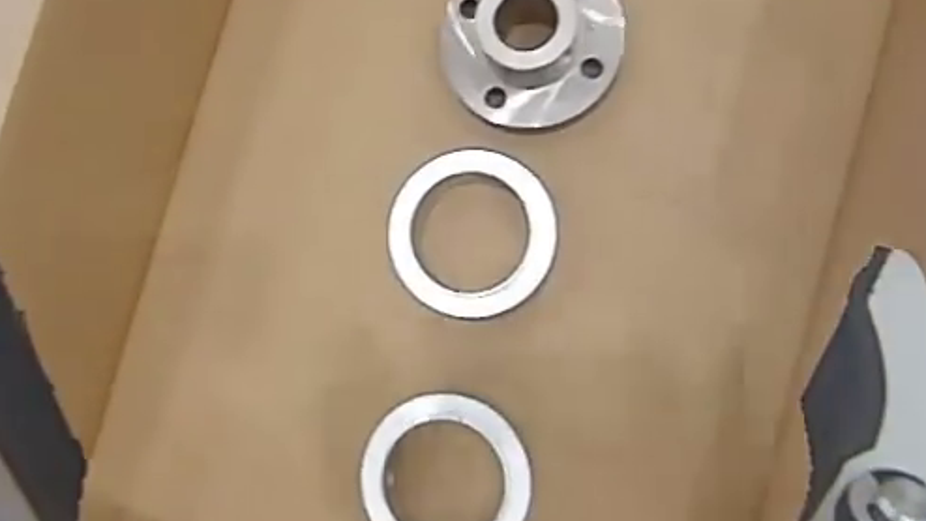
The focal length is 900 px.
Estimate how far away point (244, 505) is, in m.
0.279
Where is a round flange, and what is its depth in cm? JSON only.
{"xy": [531, 42], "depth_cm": 27.3}
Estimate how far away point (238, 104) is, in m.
0.296
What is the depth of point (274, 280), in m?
0.286
